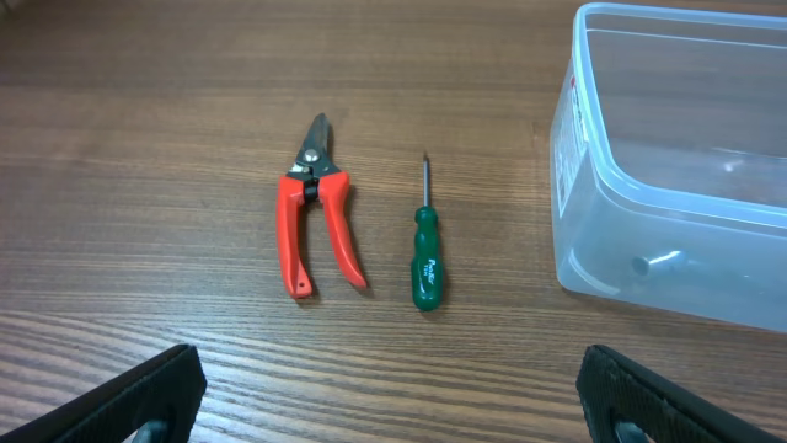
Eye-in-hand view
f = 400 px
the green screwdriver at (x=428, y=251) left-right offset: right by 2 centimetres
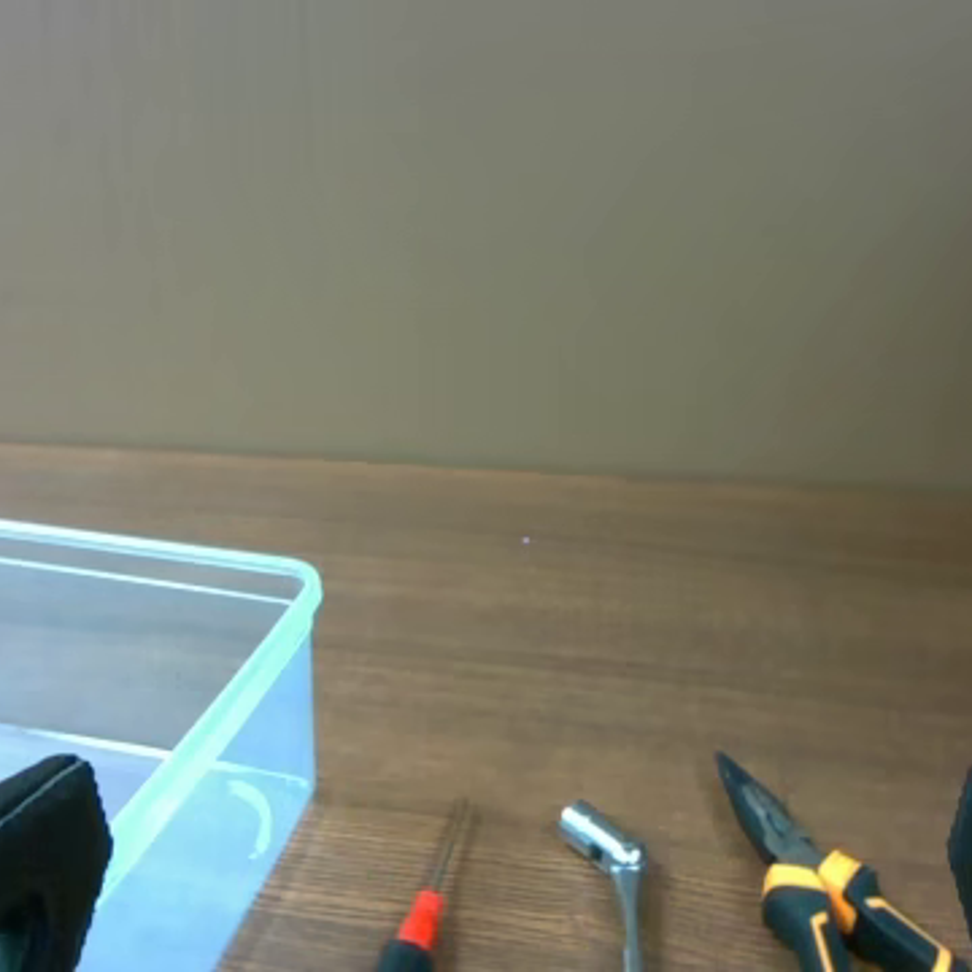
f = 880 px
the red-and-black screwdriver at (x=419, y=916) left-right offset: left by 4 centimetres
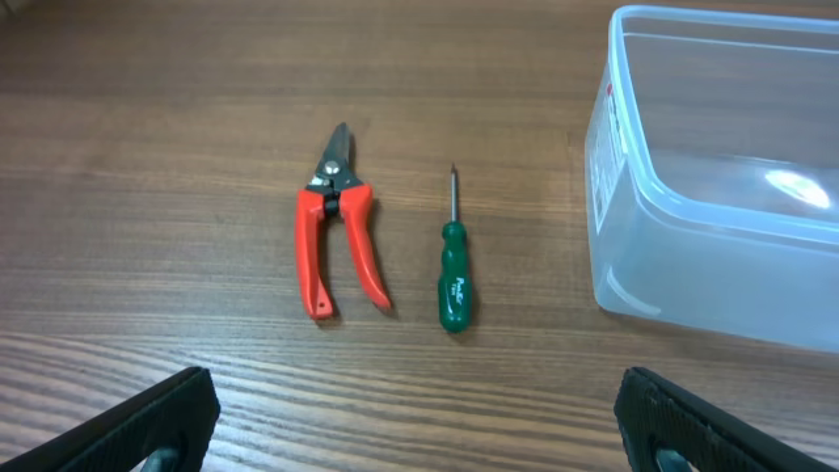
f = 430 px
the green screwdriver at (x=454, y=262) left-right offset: right by 2 centimetres
